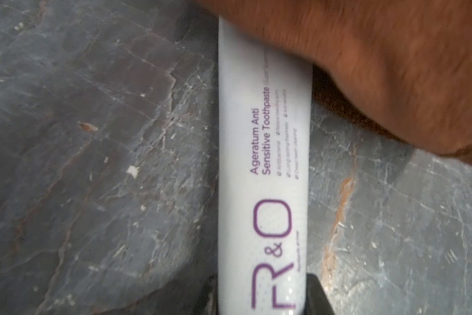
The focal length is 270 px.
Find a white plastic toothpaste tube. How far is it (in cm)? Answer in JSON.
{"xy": [266, 79], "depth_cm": 10.0}
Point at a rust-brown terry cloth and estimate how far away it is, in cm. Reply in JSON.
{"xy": [460, 33], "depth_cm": 6.5}
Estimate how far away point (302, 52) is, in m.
0.082
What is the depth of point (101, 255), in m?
0.093
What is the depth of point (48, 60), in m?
0.111
